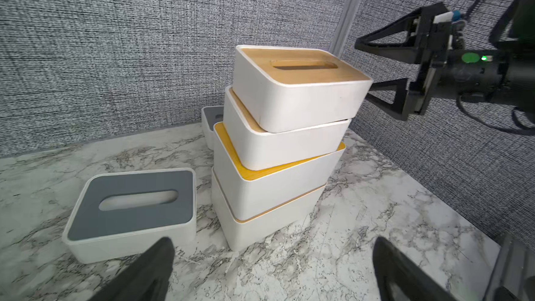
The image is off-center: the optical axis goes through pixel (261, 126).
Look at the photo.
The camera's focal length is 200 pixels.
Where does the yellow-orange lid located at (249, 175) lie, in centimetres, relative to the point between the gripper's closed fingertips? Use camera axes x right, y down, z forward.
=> [-2.5, 0.3, 17.0]
